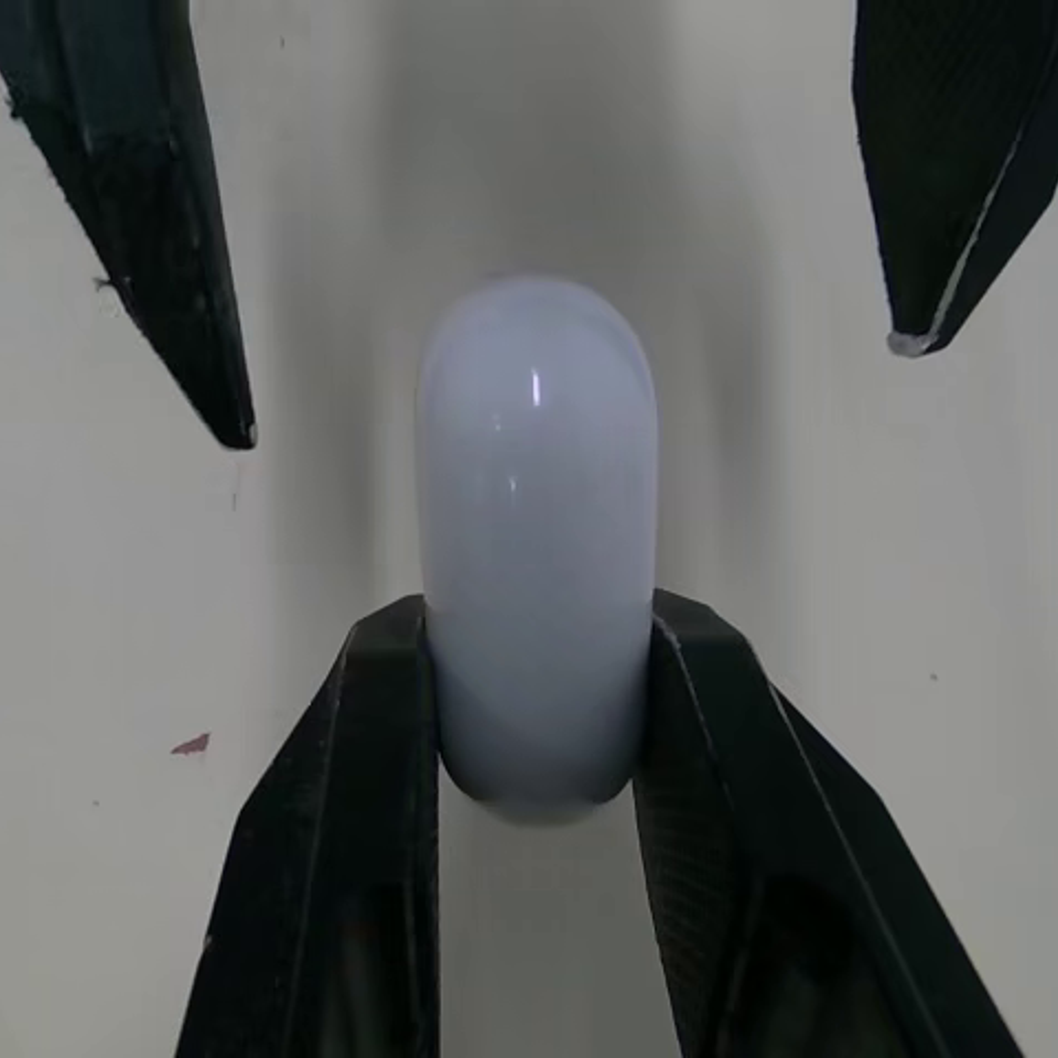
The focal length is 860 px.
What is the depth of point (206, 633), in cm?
15.5
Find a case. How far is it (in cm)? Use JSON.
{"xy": [538, 554], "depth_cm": 6.9}
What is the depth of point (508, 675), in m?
0.073
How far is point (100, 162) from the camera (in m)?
0.068
